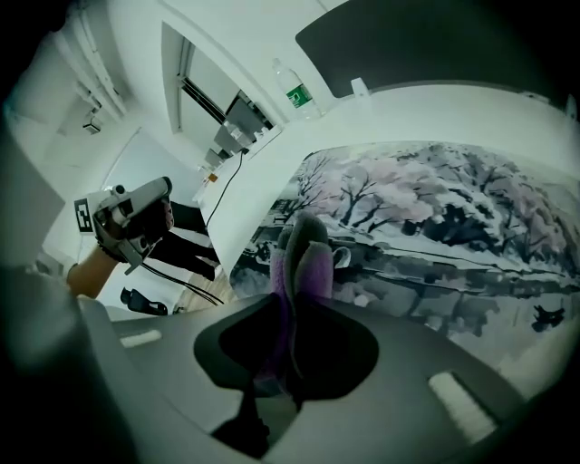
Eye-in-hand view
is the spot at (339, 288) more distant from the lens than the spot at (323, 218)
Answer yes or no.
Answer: No.
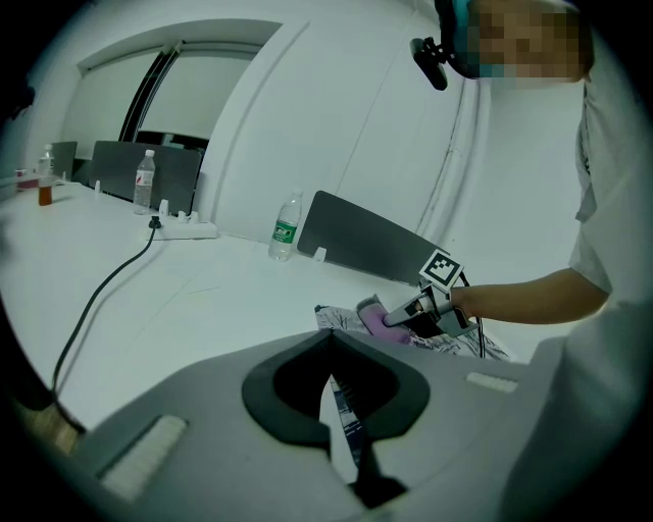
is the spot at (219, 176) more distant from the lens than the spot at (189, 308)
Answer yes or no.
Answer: Yes.
